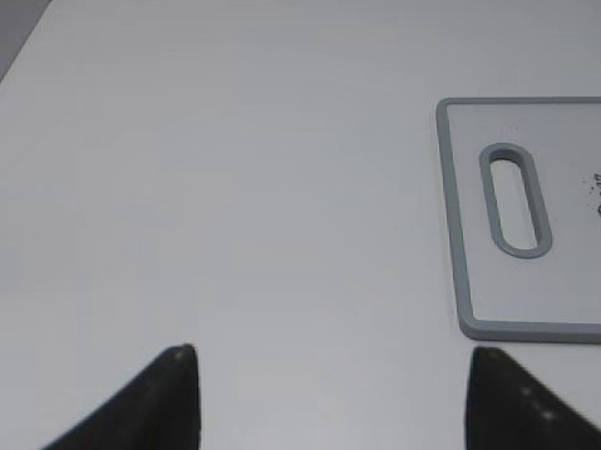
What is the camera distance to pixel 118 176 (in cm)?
49.8

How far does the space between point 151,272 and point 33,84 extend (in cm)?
26.7

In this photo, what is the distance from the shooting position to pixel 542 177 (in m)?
0.459

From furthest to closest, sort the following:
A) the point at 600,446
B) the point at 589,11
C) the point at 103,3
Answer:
the point at 103,3 → the point at 589,11 → the point at 600,446

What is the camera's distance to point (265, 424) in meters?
0.355

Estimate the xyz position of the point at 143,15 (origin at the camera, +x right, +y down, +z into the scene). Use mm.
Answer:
(-163, -218, 653)

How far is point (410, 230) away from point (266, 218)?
0.106 meters

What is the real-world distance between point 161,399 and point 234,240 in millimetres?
351

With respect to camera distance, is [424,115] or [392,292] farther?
[424,115]

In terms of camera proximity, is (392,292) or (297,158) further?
(297,158)

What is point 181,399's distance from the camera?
0.348 feet

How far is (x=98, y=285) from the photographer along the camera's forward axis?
42.9cm

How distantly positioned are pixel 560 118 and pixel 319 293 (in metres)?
0.255

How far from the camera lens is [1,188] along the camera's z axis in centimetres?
49.8

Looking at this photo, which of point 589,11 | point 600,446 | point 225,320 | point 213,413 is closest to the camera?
point 600,446

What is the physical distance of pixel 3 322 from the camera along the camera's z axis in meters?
0.415

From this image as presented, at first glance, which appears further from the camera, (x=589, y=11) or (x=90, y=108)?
(x=589, y=11)

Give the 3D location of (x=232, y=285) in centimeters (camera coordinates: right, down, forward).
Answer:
(-4.6, 4.1, 42.0)

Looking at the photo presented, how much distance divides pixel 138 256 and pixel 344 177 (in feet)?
0.541

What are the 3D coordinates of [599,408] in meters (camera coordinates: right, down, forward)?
(0.169, 0.104, 0.346)

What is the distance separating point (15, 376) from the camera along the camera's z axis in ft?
1.273

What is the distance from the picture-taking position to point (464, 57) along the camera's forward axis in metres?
0.568

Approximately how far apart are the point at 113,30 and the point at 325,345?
1.392 ft
